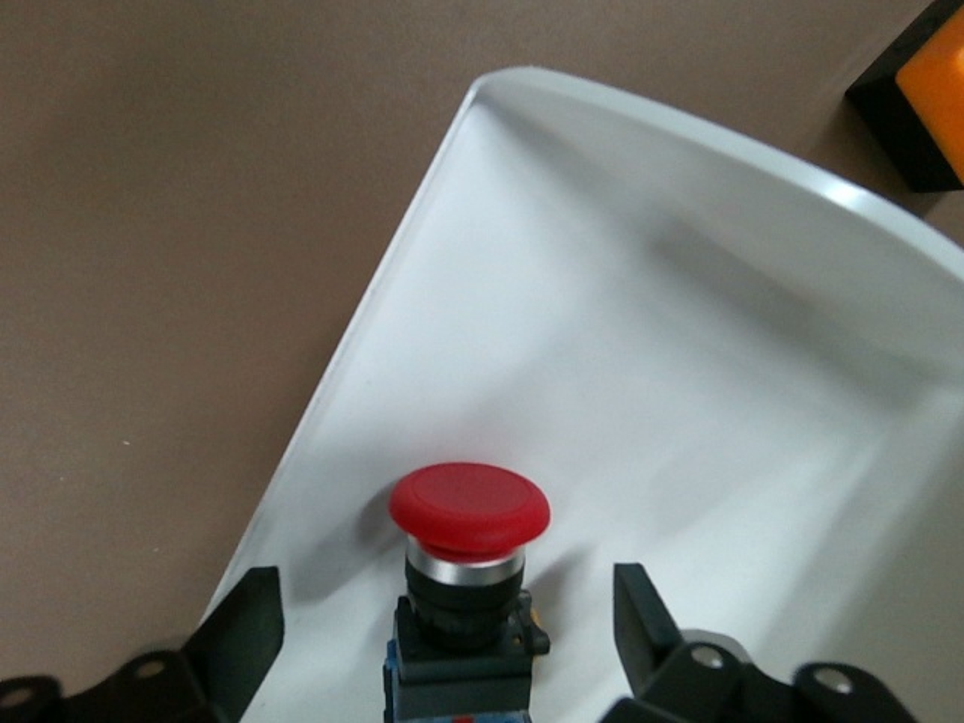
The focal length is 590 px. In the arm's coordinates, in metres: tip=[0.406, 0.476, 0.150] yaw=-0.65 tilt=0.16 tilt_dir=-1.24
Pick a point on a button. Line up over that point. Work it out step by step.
Button: at (469, 580)
Spot straight below the gripper: (447, 576)
Error right in the picture ~ 0.004 m
Error up in the picture ~ 0.012 m
Picture right, in the arm's axes = (cos(yaw), sin(yaw)) = (cos(-0.65), sin(-0.65)) = (0.796, -0.605)
Picture up, in the arm's axes = (-sin(yaw), cos(yaw)) = (0.605, 0.796)
Move = error right * picture right + error up * picture up = 0.004 * (0.796, -0.605) + 0.012 * (0.605, 0.796) = (0.010, 0.007) m
New position = tip + move = (0.406, 0.476) + (0.010, 0.007) = (0.416, 0.483) m
Length of the move = sqrt(0.010**2 + 0.007**2) = 0.012 m
Lined up before moving (within 0.02 m)? 0.012 < 0.02, so yes
